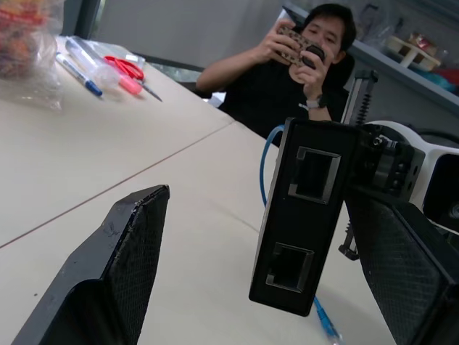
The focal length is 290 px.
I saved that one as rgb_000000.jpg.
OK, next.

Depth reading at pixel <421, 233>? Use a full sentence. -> Along the camera's viewing axis, pixel <421, 233> is 6.7 cm out.
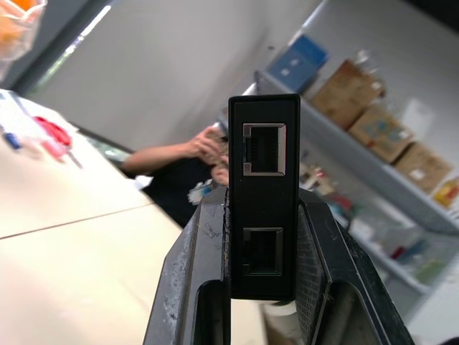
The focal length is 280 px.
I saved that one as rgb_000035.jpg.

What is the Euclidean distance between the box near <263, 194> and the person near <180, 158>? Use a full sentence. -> The box near <263, 194> and the person near <180, 158> sit about 88.0 cm from each other.
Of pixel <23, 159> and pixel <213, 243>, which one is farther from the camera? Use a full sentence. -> Seen from the camera, of pixel <213, 243> and pixel <23, 159> the further one is pixel <23, 159>.
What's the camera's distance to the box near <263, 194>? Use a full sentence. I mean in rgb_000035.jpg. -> The estimated depth of the box near <263, 194> from the camera is 8.1 cm.
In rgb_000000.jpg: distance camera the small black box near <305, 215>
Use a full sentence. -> From the look of it, the small black box near <305, 215> is 9.1 cm from the camera.
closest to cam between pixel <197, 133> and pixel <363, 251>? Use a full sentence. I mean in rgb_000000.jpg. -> Between pixel <197, 133> and pixel <363, 251>, the one closer to the camera is pixel <363, 251>.
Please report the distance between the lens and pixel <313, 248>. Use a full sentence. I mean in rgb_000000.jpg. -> From the look of it, pixel <313, 248> is 9.2 cm from the camera.
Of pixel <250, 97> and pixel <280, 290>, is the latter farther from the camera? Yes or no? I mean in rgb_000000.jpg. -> no
